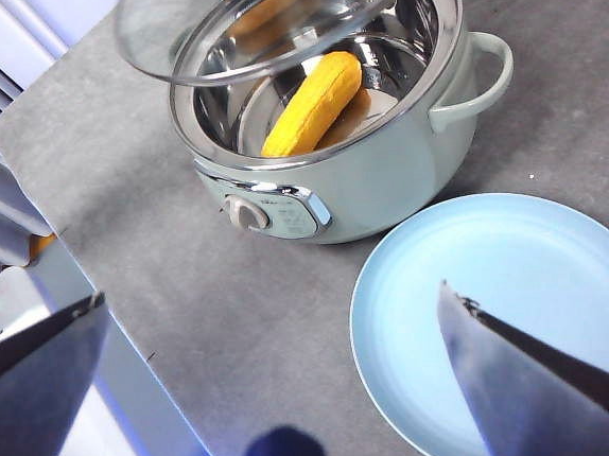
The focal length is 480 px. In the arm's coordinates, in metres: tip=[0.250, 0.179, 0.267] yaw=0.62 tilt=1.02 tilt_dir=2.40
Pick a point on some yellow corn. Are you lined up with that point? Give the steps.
Yellow corn: at (313, 102)
Spot straight below the gripper: (393, 452)
Gap right in the image ~ -0.021 m
Gap up in the image ~ 0.256 m
Image right, in the arm's axes = (cos(yaw), sin(yaw)) = (cos(0.62), sin(0.62)) = (0.814, 0.581)
Image up, in the arm's axes = (-sin(yaw), cos(yaw)) = (-0.581, 0.814)
Move = gap right * image right + gap up * image up = -0.021 * (0.814, 0.581) + 0.256 * (-0.581, 0.814) = (-0.166, 0.196) m
New position = tip + move = (0.250, 0.179) + (-0.166, 0.196) = (0.084, 0.375) m
Length of the move = sqrt((-0.166)**2 + 0.196**2) = 0.257 m
Lined up (within 0.02 m)? 0.257 >= 0.02, so no
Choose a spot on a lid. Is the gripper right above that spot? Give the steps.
Lid: at (248, 12)
Spot straight below the gripper: (393, 452)
Gap right in the image ~ -0.067 m
Gap up in the image ~ 0.348 m
Image right, in the arm's axes = (cos(yaw), sin(yaw)) = (cos(0.62), sin(0.62)) = (0.814, 0.581)
Image up, in the arm's axes = (-sin(yaw), cos(yaw)) = (-0.581, 0.814)
Move = gap right * image right + gap up * image up = -0.067 * (0.814, 0.581) + 0.348 * (-0.581, 0.814) = (-0.257, 0.244) m
New position = tip + move = (0.250, 0.179) + (-0.257, 0.244) = (-0.007, 0.423) m
Length of the move = sqrt((-0.257)**2 + 0.244**2) = 0.354 m
Lined up (within 0.02 m)? 0.354 >= 0.02, so no
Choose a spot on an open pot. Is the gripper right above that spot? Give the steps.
Open pot: at (354, 162)
Spot straight below the gripper: (393, 452)
Gap right in the image ~ 0.011 m, after correcting for the viewing angle (in raw pixels, the point is left of the landing spot)
Gap up in the image ~ 0.155 m
Image right, in the arm's axes = (cos(yaw), sin(yaw)) = (cos(0.62), sin(0.62)) = (0.814, 0.581)
Image up, in the arm's axes = (-sin(yaw), cos(yaw)) = (-0.581, 0.814)
Move = gap right * image right + gap up * image up = 0.011 * (0.814, 0.581) + 0.155 * (-0.581, 0.814) = (-0.081, 0.133) m
New position = tip + move = (0.250, 0.179) + (-0.081, 0.133) = (0.169, 0.312) m
Length of the move = sqrt((-0.081)**2 + 0.133**2) = 0.156 m
Lined up (within 0.02 m)? 0.156 >= 0.02, so no
